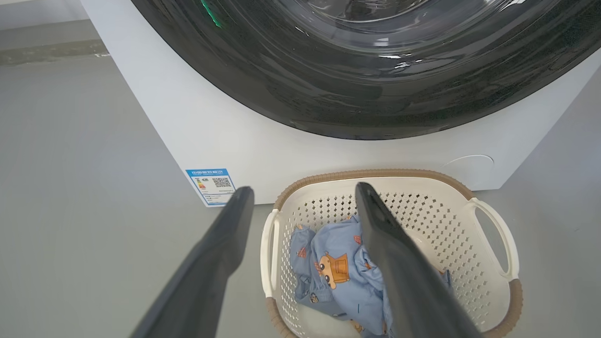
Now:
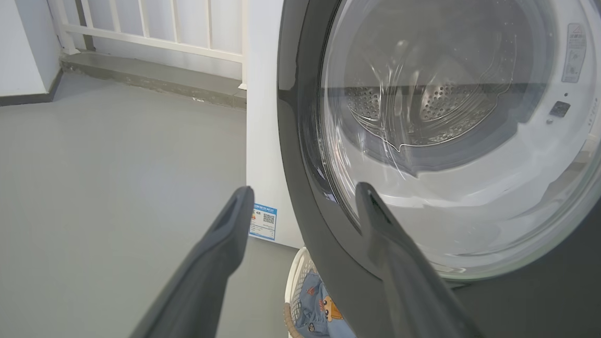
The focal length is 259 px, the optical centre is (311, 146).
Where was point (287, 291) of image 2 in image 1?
[265, 280]
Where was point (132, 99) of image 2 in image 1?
[22, 81]
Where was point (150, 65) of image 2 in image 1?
[29, 31]
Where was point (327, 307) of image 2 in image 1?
[326, 272]
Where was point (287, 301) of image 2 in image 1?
[268, 293]
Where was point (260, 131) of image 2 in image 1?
[142, 67]
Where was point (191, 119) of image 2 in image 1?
[102, 83]
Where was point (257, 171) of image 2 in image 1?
[175, 129]
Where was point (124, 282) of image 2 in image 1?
[74, 314]
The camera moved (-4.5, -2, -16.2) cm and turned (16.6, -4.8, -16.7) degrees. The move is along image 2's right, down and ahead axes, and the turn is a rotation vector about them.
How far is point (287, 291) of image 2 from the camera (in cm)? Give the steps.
In image 1: (265, 280)
Lens distortion: small
Without the rotation = (265, 280) rotated by (-16.6, 4.8, 16.7) degrees = (224, 368)
Shift in y = 368 - 291 = 77 px
Pixels from centre = 368 - 146 = 222 px
Depth = (focal length × move down - pixels from centre × move ahead) / shift = (259 × (-2) - 222 × (-16.2)) / 77 = (-518 - (-3596.4)) / 77 = 3078.4 / 77 = 40.0 cm
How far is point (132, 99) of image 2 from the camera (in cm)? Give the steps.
In image 1: (22, 81)
Lens distortion: too large to triangulate
Depth ≈ 111.1 cm
